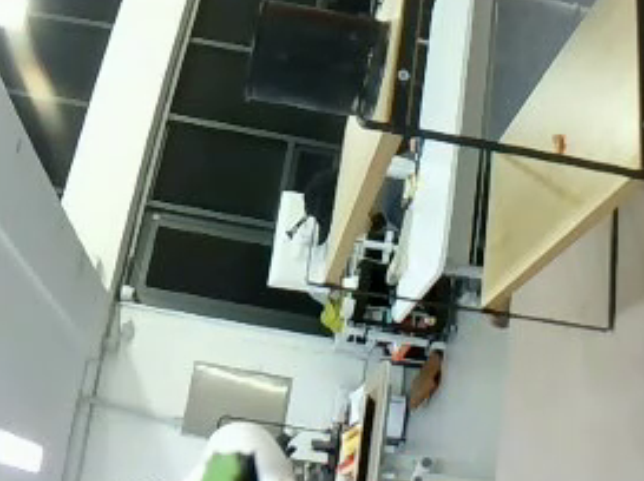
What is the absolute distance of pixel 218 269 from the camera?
4.852 metres

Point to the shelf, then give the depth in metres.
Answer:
[581, 123], 0.658 metres

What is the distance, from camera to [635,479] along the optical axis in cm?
84.5

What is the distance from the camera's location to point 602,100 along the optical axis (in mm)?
627

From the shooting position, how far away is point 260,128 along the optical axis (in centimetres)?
489.0

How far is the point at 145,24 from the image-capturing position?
4712mm

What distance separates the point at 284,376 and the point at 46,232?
1607mm

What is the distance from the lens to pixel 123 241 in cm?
469.4

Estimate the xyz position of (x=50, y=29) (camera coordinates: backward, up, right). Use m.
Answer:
(-4.685, 1.199, -1.570)

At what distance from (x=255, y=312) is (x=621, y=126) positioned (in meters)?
4.404

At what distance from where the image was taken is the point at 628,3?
0.601 metres

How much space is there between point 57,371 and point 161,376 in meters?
0.611

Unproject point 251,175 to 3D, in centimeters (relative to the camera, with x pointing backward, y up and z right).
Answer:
(-486.7, 36.7, -40.5)

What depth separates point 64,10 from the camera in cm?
469.4

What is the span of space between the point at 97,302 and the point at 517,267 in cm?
439.4
